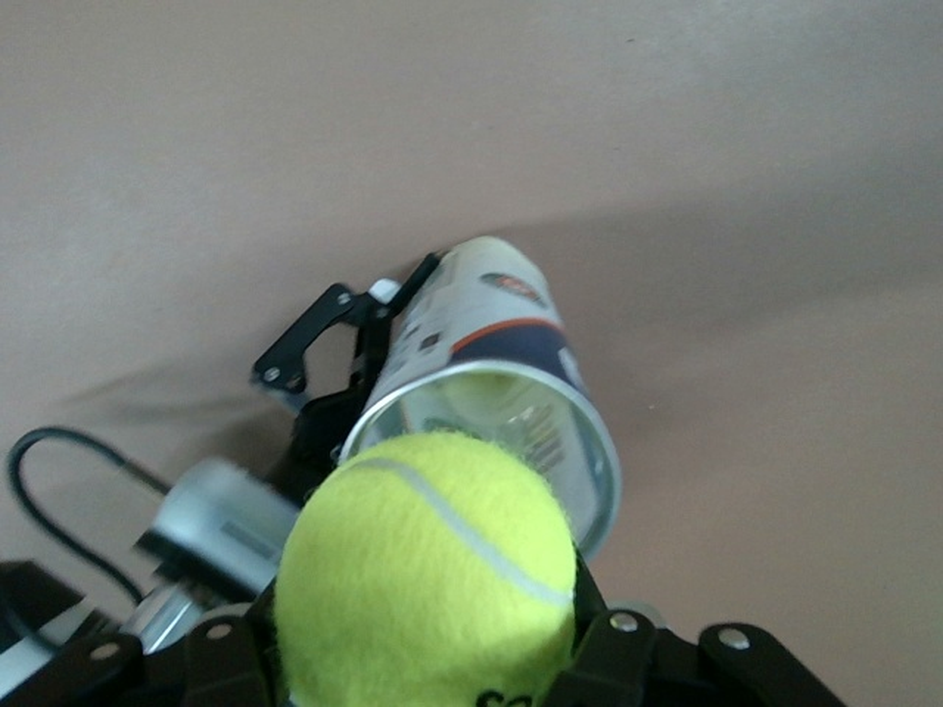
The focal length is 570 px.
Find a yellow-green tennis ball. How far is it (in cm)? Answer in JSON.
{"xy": [428, 573], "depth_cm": 10.6}
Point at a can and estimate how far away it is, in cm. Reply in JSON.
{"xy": [482, 367], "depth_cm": 15.6}
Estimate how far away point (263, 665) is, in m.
0.100
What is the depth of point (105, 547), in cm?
42.0
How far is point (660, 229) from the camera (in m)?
0.327
